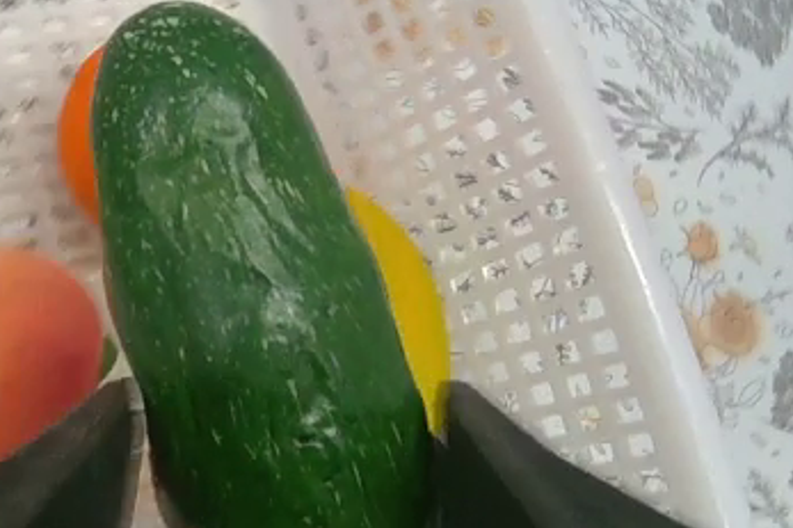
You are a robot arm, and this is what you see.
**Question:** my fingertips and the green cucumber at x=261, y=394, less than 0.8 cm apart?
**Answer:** no

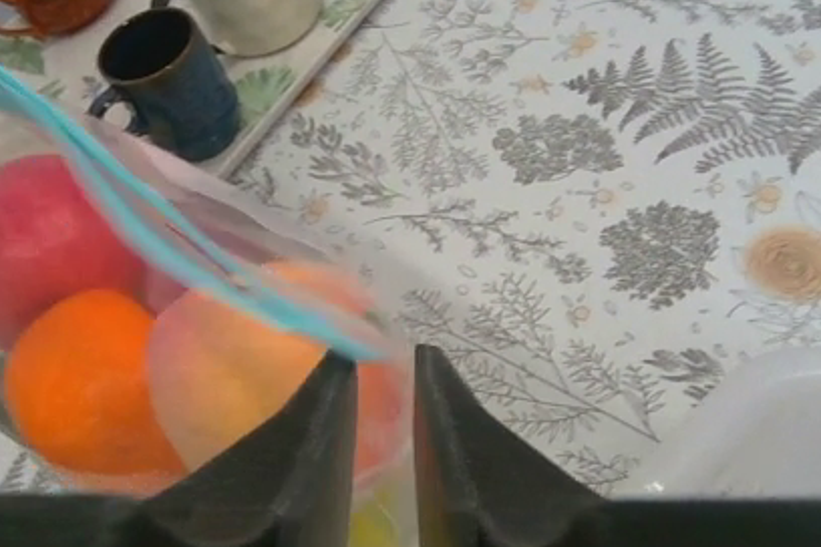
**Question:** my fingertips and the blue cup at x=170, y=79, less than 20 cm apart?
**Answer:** no

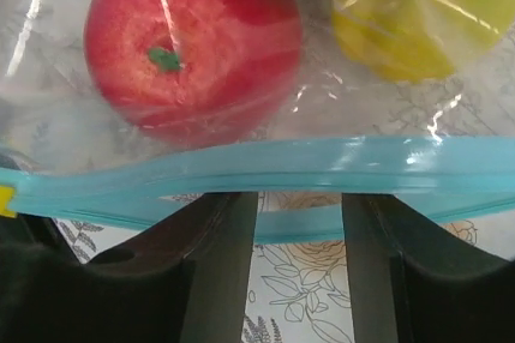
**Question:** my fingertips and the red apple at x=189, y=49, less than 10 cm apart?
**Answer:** yes

